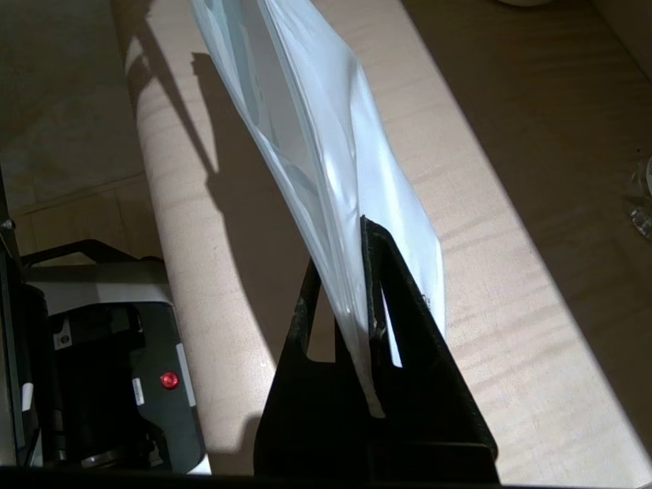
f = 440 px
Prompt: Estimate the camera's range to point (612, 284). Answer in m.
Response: 0.26 m.

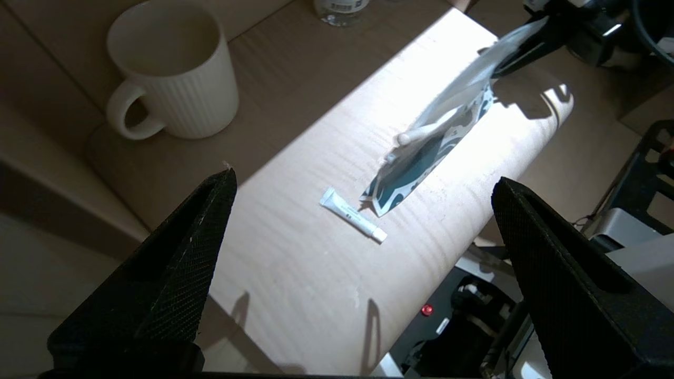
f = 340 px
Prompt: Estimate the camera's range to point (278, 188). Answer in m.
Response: 0.34 m.

